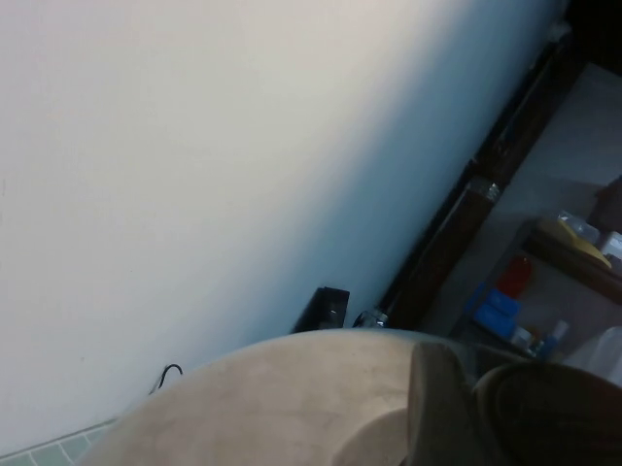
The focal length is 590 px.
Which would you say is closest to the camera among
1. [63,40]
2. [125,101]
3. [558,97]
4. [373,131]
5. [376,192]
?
[63,40]

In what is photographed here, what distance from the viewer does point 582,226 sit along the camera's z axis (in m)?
1.752

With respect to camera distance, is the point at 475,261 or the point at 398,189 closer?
the point at 398,189

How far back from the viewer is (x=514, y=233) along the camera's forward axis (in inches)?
74.27

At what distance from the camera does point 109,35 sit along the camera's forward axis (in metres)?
0.357

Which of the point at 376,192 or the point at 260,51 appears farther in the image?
the point at 376,192

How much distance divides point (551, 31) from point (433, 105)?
76.0cm

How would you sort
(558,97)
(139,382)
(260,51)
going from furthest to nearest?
(558,97), (139,382), (260,51)

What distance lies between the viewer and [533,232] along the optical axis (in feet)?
5.965

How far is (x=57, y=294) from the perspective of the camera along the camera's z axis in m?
0.474

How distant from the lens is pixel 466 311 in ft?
6.406

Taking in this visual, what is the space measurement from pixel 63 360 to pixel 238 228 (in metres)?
0.230

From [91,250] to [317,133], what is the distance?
318 mm

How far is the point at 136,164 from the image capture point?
0.454 metres

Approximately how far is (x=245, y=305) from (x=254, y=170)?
0.901ft

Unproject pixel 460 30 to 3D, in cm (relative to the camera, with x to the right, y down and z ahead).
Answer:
(23.7, -32.6, 91.7)

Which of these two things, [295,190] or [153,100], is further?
[295,190]

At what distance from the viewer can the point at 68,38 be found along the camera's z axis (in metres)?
0.335

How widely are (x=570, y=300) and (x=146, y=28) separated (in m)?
1.855

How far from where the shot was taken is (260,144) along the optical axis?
0.595 meters

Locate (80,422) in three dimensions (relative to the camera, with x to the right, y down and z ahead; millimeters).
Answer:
(-239, 192, 622)

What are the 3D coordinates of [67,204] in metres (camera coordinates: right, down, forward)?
(-0.171, -0.026, 0.421)

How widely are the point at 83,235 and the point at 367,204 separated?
666mm
